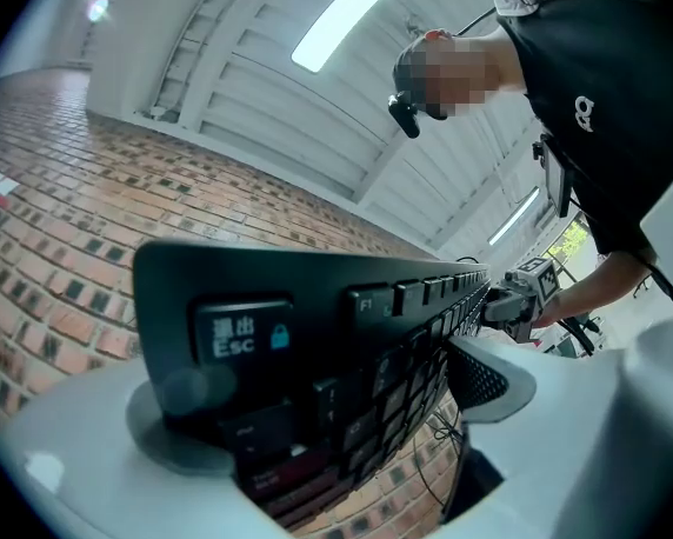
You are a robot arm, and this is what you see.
Input: please estimate depth for the point at (381,233)
a: 298.9 cm
b: 138.9 cm
Output: b
Input: Is the point at (324,93) in excess of 200 cm from the lens?
a: No
b: Yes
Output: a
Input: Work out how far the point at (380,101) is from the camera's viewpoint.
a: 111.1 cm
b: 54.1 cm
Output: a
Input: Estimate the camera's range to the point at (366,94).
a: 26.8 cm
b: 105.6 cm
c: 209.7 cm
d: 53.2 cm
Output: b
Input: How far away does the point at (433,146) sit from the point where this was shot?
a: 100.7 cm
b: 146.3 cm
Output: b
Input: Say how far the point at (366,94) is from the point at (342,92).
a: 54.4 cm
b: 20.0 cm
c: 12.1 cm
d: 33.0 cm
Output: b
Input: What distance separates the point at (217,221) from the camera?
a: 24.3 cm
b: 11.4 cm
c: 110.3 cm
d: 51.8 cm
Output: d
